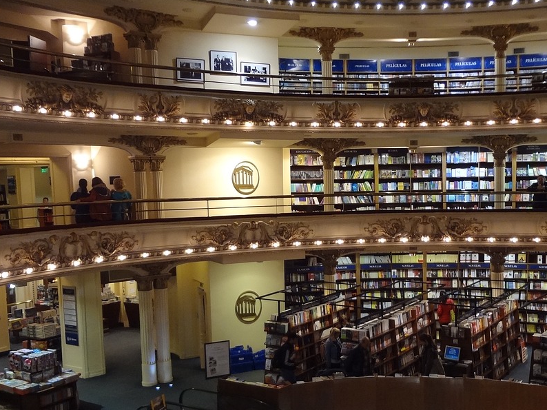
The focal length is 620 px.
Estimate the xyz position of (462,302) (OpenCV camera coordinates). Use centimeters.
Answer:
(459, 236, 1458)

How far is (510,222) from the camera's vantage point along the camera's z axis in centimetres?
1385

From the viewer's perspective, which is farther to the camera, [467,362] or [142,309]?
[142,309]

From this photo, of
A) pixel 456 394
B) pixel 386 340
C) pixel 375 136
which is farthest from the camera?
pixel 375 136

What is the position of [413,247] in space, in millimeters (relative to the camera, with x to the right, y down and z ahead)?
(3452, 1050, 14961)

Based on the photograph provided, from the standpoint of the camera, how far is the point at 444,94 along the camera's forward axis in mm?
14403

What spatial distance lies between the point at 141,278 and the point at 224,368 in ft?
8.80

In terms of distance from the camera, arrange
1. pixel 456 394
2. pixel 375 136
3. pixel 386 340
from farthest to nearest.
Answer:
pixel 375 136
pixel 386 340
pixel 456 394

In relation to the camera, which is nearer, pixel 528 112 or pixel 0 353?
pixel 528 112

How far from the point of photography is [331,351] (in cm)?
1151

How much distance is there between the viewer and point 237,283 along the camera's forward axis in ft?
51.2

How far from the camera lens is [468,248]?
47.4ft

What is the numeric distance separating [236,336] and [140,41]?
738cm

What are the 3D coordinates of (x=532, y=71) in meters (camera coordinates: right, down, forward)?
(6.85, -3.54, 16.12)

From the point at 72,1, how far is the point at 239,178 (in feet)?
17.8

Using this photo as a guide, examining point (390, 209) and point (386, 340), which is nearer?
point (386, 340)

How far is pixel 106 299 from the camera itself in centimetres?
1931

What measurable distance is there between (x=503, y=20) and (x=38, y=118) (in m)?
10.8

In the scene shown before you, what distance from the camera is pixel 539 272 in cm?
1566

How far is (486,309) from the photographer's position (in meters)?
13.2

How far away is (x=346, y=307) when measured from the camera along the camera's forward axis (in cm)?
1344

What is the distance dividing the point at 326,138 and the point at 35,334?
8694mm

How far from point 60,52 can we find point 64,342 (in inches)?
264
